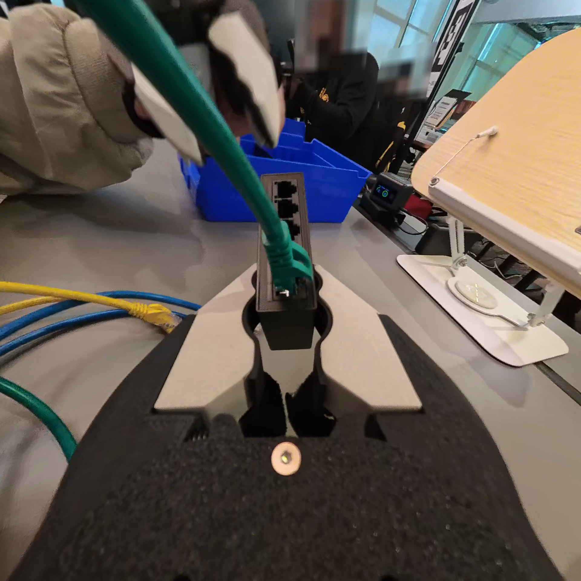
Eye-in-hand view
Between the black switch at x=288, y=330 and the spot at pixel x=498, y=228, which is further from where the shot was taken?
The spot at pixel x=498, y=228
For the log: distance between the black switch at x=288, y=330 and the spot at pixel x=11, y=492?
16.6 centimetres
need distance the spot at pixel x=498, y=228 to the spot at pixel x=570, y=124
13.8 centimetres
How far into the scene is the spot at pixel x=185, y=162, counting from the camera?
36.9 centimetres
